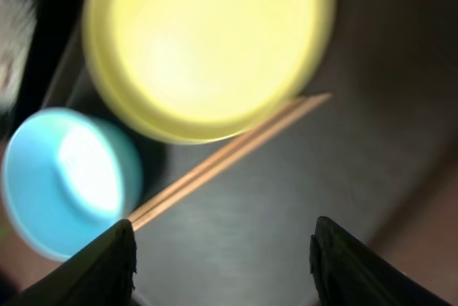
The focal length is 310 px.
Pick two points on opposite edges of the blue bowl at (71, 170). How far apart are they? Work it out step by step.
Actual span ≈ 12.0 cm
Edges: (9, 217), (122, 133)
Apparent span = √((122 - 9)² + (217 - 133)²) = 141 px
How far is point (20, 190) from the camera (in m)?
0.273
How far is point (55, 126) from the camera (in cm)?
26.8
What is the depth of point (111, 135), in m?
0.257
